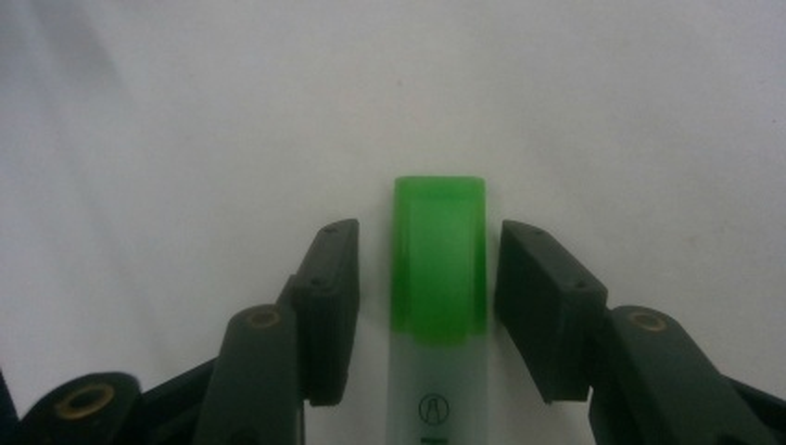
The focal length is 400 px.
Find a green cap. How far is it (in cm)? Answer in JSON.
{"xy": [438, 308], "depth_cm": 9.5}
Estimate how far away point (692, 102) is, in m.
0.113
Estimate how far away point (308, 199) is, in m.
0.118
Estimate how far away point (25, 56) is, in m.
0.130
